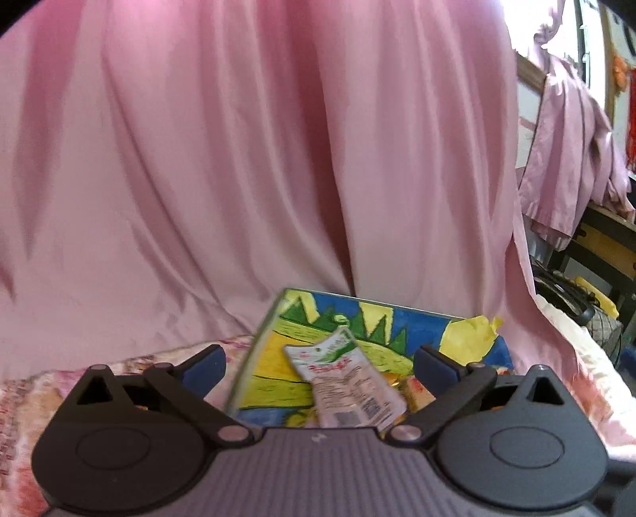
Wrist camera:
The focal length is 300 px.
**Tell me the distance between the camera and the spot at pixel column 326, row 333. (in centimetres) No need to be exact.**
42 cm

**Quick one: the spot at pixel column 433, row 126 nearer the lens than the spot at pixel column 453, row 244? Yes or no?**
yes

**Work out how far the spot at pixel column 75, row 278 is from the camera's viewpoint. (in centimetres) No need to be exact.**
34 cm

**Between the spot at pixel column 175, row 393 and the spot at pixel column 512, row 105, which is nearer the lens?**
the spot at pixel column 175, row 393

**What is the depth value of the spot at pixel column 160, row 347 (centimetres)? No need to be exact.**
33 cm

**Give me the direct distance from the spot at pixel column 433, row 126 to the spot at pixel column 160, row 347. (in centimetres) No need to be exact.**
47 cm

